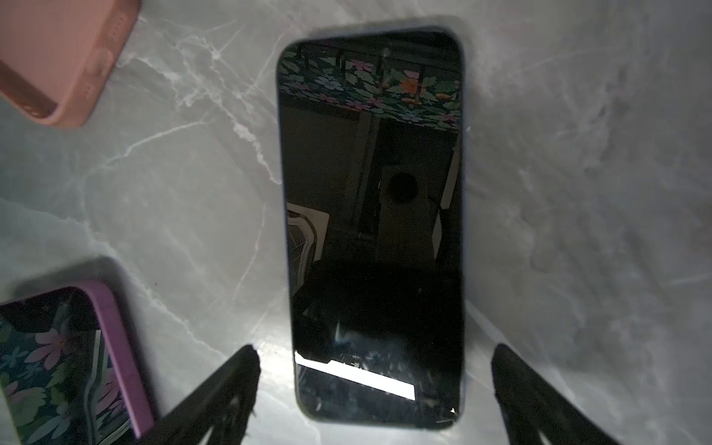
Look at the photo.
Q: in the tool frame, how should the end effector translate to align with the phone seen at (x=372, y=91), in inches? Right 0.1 inches and up 3.3 inches.
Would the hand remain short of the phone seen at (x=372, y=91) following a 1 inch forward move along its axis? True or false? True.
